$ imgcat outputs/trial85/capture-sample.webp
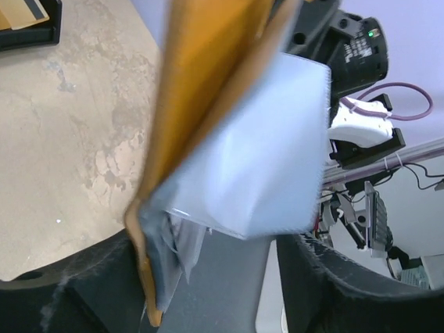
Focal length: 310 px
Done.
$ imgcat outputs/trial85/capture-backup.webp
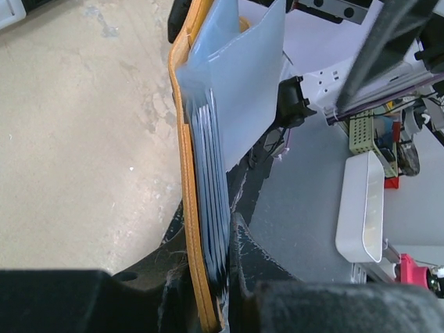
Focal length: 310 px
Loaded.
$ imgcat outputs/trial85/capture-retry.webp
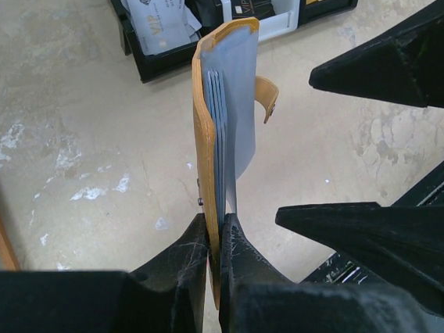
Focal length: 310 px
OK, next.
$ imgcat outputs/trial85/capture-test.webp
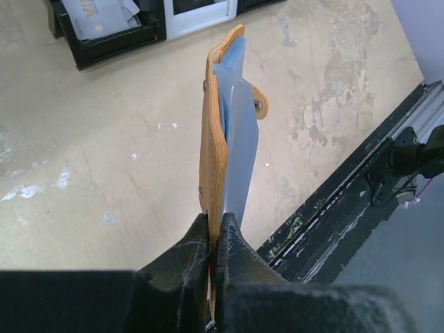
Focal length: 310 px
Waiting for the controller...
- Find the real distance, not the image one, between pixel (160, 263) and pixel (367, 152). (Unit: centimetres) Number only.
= 62.3
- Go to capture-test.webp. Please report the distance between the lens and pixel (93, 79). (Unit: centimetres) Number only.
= 39.1
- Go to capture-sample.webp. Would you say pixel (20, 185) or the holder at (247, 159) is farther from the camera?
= pixel (20, 185)
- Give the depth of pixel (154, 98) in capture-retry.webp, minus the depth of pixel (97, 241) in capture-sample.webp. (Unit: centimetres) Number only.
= -7.5
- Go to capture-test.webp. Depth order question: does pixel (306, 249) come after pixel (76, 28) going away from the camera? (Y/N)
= Y
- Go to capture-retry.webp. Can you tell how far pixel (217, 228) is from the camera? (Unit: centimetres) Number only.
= 11.7
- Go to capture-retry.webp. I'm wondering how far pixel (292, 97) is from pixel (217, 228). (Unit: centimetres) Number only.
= 38.5
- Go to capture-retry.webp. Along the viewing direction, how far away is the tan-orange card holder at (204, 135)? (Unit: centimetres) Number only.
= 10.1
